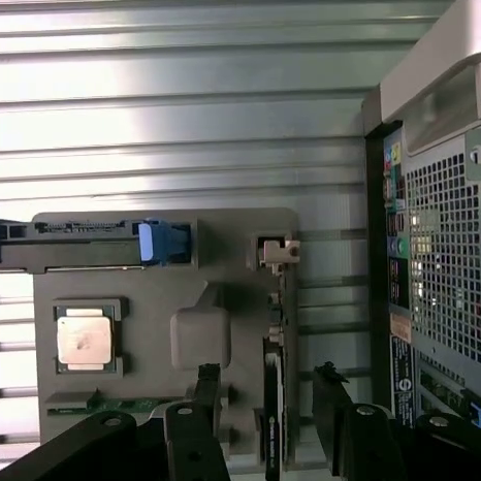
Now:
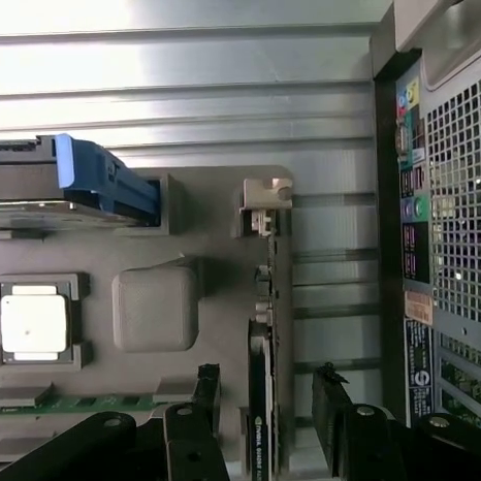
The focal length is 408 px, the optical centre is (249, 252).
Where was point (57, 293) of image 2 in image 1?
[103, 315]
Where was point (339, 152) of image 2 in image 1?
[336, 195]
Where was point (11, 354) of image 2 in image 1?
[65, 365]
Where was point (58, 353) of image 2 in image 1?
[104, 364]
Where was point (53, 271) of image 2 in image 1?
[99, 296]
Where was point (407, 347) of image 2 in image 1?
[392, 359]
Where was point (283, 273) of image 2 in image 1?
[290, 298]
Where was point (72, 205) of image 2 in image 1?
[144, 267]
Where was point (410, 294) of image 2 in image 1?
[394, 316]
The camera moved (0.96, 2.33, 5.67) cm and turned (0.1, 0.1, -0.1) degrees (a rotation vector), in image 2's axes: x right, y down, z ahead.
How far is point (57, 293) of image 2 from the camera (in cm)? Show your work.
In image 1: (103, 315)
Lens distortion: small
Corrected for the turn = (103, 315) rotated by (-0.1, -0.1, 0.1) degrees = (102, 316)
Disparity in x = 102 - 57 = 45 px
Pixels from centre = 102 - 249 = -147 px
Depth = (focal length × move right - pixels from centre × move ahead) / disparity = (408 × 0.96 - (-147) × 5.67) / 45 = (391.68 - (-833.49)) / 45 = 1225.17 / 45 = 27.2 cm
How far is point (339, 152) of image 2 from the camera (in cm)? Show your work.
In image 1: (336, 195)
Lens distortion: small
Corrected for the turn = (336, 195) rotated by (-0.1, -0.1, 0.1) degrees = (335, 196)
Disparity in y = 196 - 152 = 44 px
Pixels from centre = 196 - 252 = -56 px
Depth = (focal length × move down - pixels from centre × move ahead) / disparity = (408 × 2.33 - (-56) × 5.67) / 44 = (950.64 - (-317.52)) / 44 = 1268.16 / 44 = 28.8 cm
